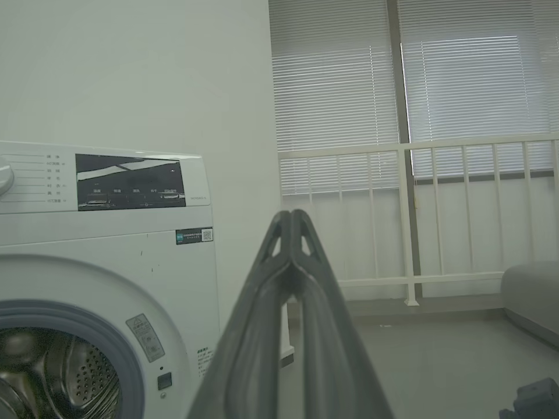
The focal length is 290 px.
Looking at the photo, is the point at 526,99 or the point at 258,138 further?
the point at 526,99

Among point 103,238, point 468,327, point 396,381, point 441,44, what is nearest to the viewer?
point 103,238

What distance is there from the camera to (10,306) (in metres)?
0.37

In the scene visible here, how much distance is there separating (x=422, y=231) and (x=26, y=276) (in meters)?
1.95

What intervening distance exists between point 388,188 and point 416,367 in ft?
3.52

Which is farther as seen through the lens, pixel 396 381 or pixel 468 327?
pixel 468 327

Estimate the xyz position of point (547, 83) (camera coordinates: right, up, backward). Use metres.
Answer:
(1.696, 0.801, -1.647)

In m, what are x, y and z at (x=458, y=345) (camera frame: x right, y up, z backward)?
(0.852, -0.654, -1.320)

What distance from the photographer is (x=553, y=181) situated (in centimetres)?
164.3

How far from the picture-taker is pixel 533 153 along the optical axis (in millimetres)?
1662

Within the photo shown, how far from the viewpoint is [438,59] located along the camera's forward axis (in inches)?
69.86

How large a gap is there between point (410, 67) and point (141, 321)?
205.5 centimetres

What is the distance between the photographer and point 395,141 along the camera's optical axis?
6.069 ft

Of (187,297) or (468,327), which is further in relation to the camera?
(468,327)

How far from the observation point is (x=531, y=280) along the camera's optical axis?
4.070 ft

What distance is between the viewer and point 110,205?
44.1 centimetres

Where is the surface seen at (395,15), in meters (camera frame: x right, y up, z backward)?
(0.767, 1.296, -1.810)

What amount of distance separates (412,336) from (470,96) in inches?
59.87

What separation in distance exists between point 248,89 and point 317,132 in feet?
2.37

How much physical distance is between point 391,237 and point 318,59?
131.3 cm

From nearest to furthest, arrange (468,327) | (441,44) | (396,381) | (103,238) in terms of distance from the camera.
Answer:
(103,238)
(396,381)
(468,327)
(441,44)

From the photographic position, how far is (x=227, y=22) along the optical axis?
1315mm

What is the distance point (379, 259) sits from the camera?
6.383 feet
